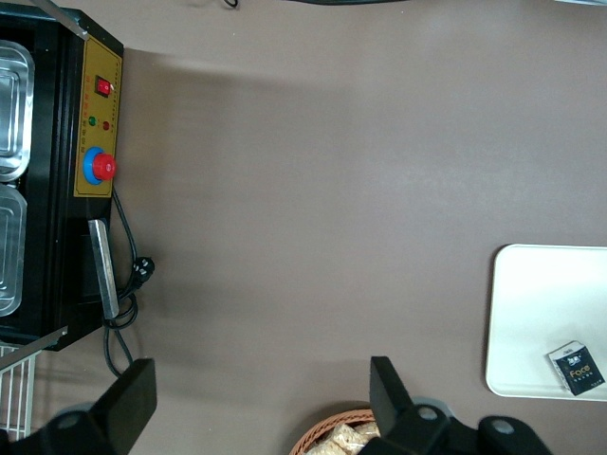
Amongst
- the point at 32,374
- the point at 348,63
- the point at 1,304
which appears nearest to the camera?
the point at 1,304

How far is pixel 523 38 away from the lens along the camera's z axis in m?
0.560

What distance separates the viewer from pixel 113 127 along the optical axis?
0.553 m

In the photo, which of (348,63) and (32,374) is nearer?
(348,63)

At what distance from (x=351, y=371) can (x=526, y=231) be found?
0.358 meters

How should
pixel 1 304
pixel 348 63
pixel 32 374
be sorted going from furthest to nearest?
pixel 32 374 → pixel 348 63 → pixel 1 304

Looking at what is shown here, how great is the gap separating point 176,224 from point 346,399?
0.398 meters

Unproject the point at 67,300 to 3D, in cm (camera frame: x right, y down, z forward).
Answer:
(-32.1, 9.1, 49.2)

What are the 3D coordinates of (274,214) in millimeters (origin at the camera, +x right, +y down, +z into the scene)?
(-50, -28, 585)

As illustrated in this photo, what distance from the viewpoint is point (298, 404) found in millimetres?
608

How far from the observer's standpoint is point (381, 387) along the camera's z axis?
4.56 inches

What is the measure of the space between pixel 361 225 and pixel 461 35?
328mm

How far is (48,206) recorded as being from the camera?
450 millimetres

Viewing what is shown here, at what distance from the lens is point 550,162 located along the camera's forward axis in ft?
1.873

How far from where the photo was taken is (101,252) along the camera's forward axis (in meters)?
0.503

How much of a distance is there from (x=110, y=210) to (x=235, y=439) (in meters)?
0.428

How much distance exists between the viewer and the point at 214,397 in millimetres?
610

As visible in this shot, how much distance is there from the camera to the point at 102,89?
50.9 centimetres

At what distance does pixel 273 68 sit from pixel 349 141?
0.163 meters

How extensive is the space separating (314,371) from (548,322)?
38.5 centimetres

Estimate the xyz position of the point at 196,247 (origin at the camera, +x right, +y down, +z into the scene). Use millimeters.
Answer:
(-176, 25, 591)

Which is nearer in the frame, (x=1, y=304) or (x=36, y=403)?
(x=1, y=304)

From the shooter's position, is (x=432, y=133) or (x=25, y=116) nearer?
(x=25, y=116)
